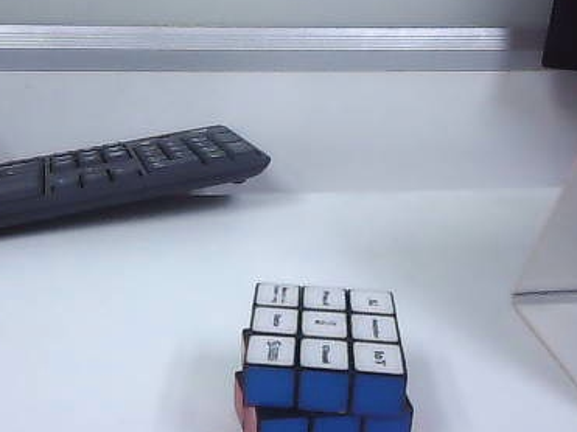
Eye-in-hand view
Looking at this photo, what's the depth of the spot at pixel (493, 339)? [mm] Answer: around 375 mm
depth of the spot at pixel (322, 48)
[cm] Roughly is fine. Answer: around 61 cm
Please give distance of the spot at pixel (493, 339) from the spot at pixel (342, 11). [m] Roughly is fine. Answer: around 0.35 m
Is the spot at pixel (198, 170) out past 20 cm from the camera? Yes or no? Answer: yes
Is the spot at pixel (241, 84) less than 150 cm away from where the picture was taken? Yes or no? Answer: yes
